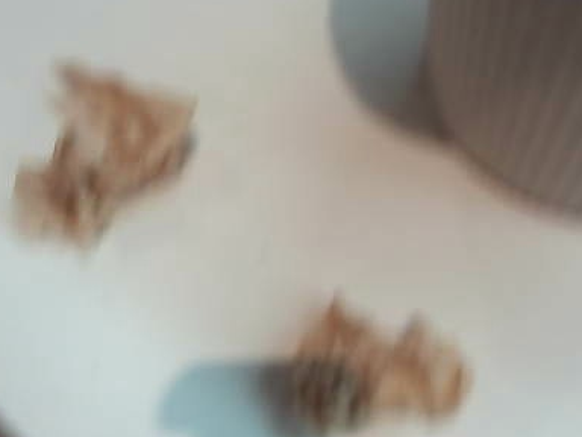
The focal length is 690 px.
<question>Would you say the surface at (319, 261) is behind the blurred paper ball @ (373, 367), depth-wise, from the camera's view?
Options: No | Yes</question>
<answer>Yes</answer>
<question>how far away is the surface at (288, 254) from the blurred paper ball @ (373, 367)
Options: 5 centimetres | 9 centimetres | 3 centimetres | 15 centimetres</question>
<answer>9 centimetres</answer>
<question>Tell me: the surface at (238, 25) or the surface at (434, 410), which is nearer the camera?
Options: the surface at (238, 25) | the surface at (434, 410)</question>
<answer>the surface at (434, 410)</answer>
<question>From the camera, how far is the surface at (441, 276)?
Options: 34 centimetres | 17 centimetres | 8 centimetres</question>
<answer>34 centimetres</answer>
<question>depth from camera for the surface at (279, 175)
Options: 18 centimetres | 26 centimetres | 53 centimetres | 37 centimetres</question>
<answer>37 centimetres</answer>
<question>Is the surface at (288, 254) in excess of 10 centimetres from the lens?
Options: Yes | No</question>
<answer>Yes</answer>
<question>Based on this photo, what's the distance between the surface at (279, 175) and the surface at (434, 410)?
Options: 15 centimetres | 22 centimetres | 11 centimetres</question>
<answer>15 centimetres</answer>
